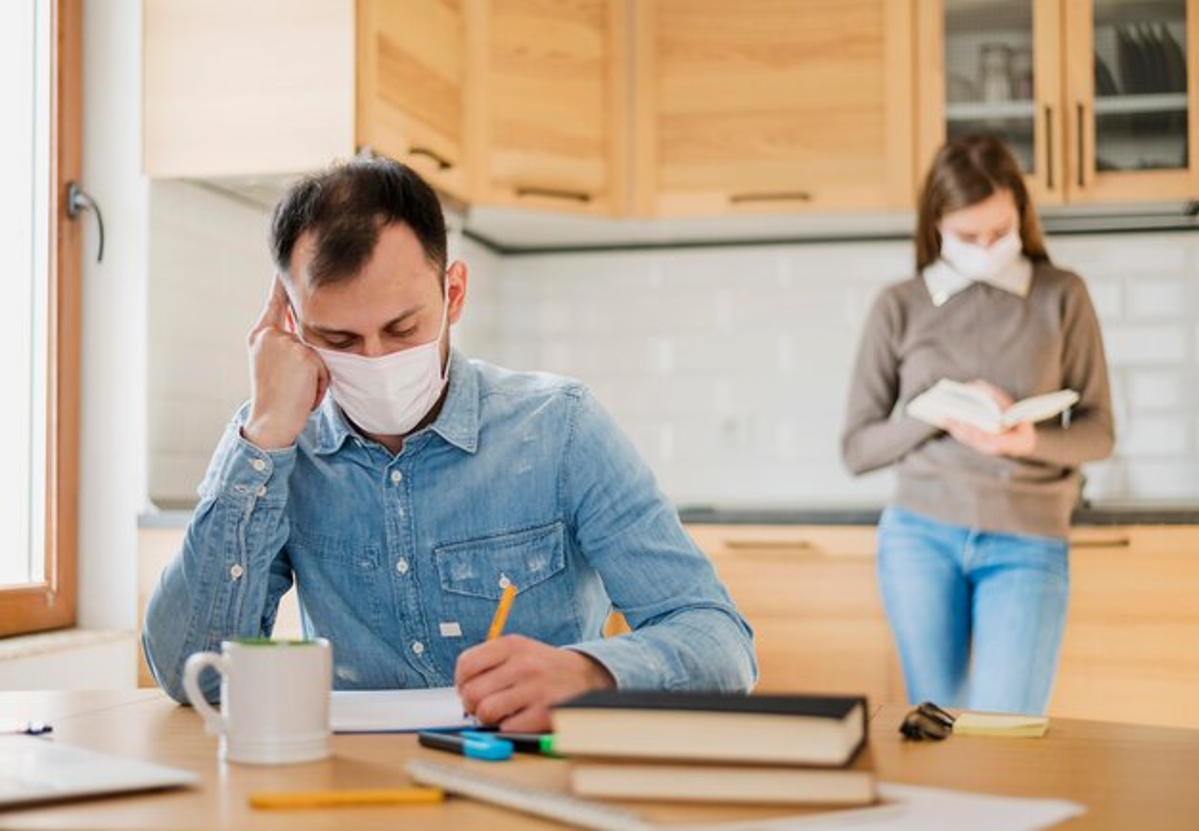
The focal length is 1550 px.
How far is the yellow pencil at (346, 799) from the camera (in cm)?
98.3
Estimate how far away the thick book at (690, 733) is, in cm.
93.4
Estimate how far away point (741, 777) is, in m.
0.947
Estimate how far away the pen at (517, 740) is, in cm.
115.1
